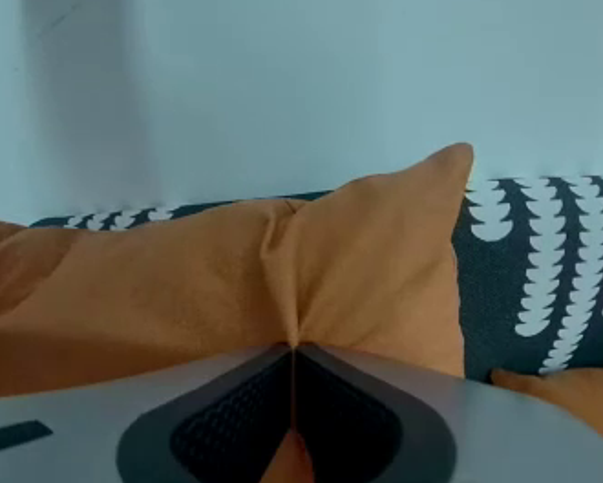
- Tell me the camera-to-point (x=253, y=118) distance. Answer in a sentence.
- From the lens, point (x=253, y=118) is about 10.2 inches away.
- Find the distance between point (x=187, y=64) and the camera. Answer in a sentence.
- The depth of point (x=187, y=64) is 9.1 inches.
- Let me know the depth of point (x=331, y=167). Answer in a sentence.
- Point (x=331, y=167) sits 10.9 inches from the camera.
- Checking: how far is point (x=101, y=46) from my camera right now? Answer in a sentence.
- Seen from the camera, point (x=101, y=46) lies at a depth of 8.8 inches.
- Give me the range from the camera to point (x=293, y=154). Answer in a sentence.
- The estimated depth of point (x=293, y=154) from the camera is 10.9 inches.
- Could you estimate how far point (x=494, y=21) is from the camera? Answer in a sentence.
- Along the camera's viewing axis, point (x=494, y=21) is 6.5 inches out.
